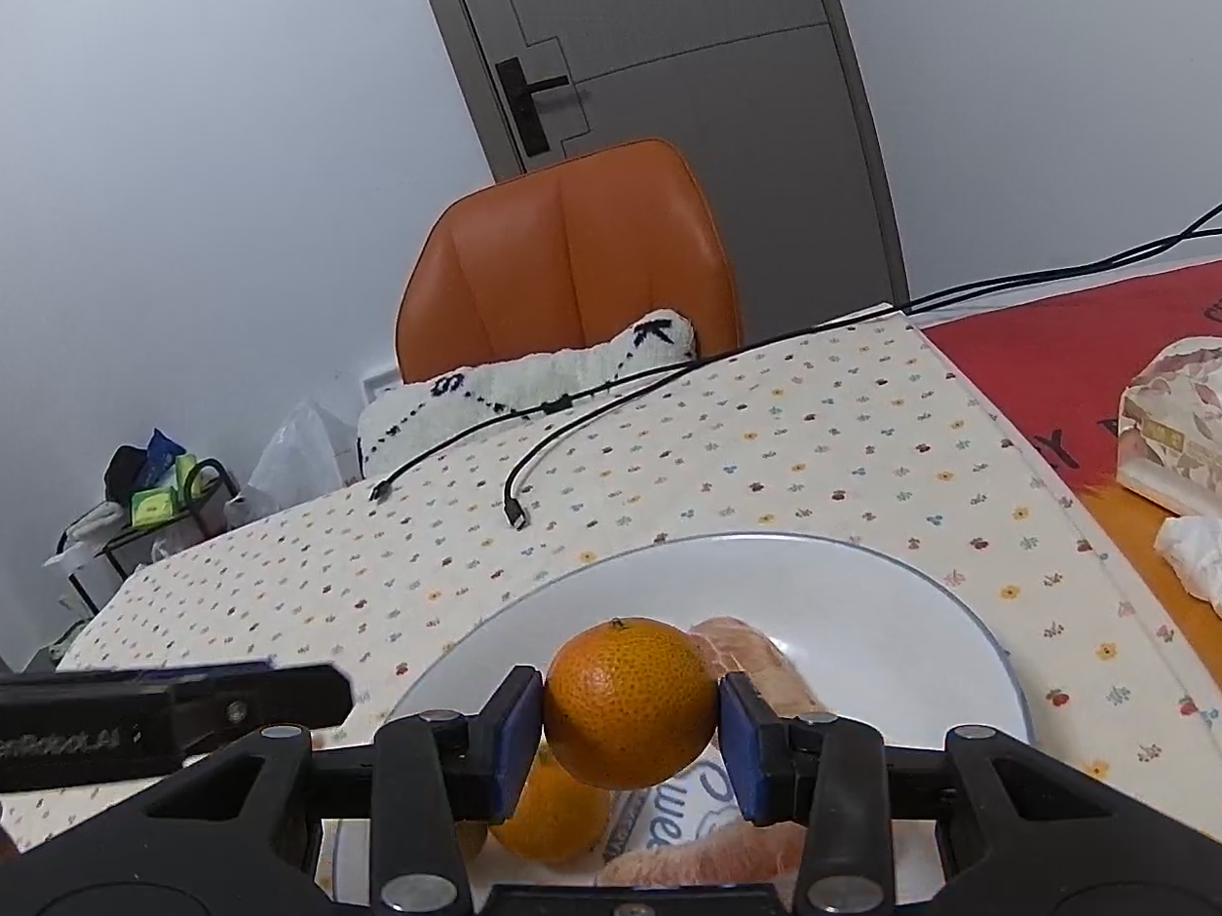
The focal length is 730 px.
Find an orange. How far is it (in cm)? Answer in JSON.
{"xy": [631, 691], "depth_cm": 12.4}
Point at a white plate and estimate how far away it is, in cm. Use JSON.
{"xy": [892, 651], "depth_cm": 21.6}
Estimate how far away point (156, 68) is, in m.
1.271
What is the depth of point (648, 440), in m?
0.453
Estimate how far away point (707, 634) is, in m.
0.249
